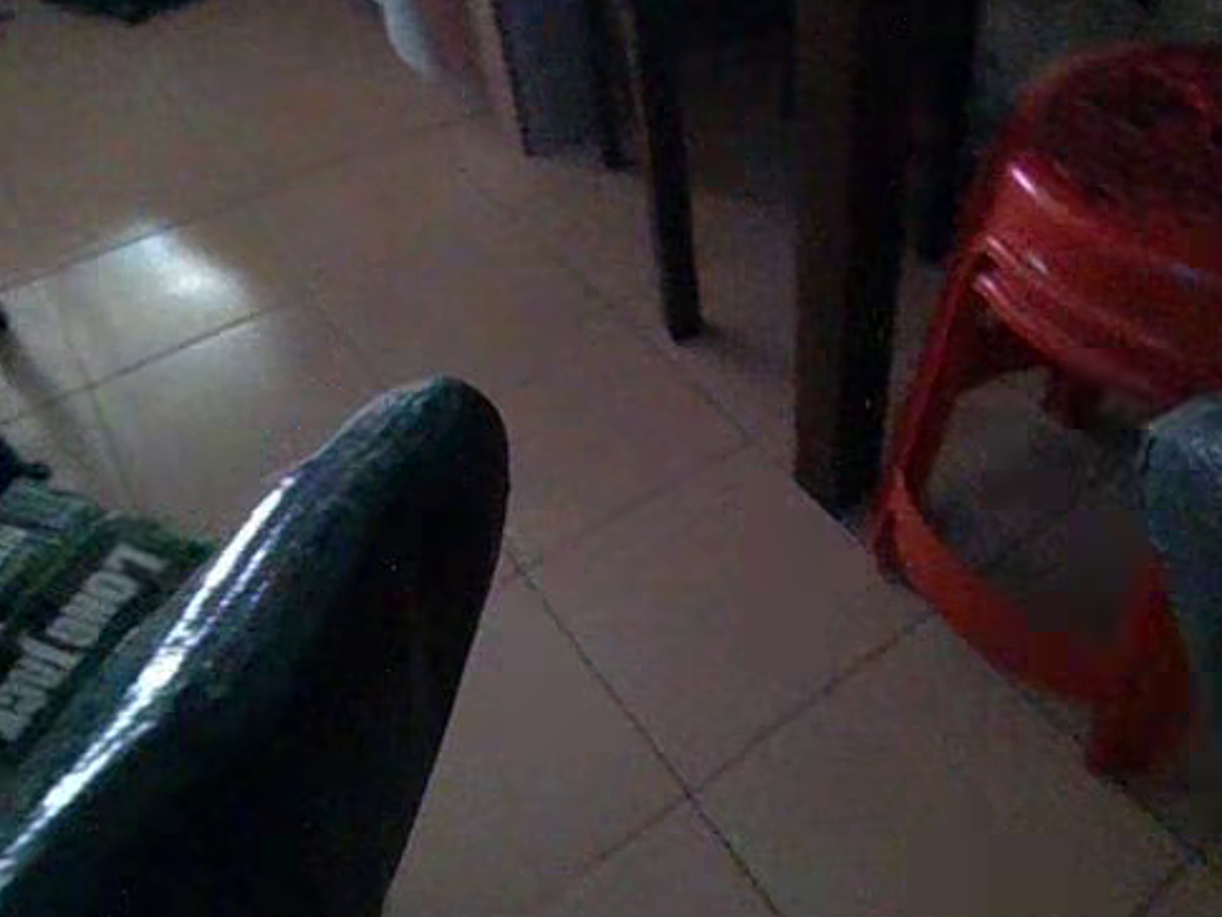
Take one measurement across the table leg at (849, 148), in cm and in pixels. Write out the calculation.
Real size ≈ 7.8 cm
Endpoints: (797, 148), (906, 149)
Apparent size = √((906 - 797)² + (149 - 148)²) = 109 px
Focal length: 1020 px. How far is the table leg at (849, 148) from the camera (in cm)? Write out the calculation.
Depth = focal length · real size / apparent size = 1020 · 7.8 / 109 = 73.0 cm
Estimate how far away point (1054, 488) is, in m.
0.986
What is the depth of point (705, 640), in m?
0.886
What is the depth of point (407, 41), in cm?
140.8
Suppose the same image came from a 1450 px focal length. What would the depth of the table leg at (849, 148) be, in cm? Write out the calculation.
Depth = focal length · real size / apparent size = 1450 · 7.8 / 109 = 103.8 cm
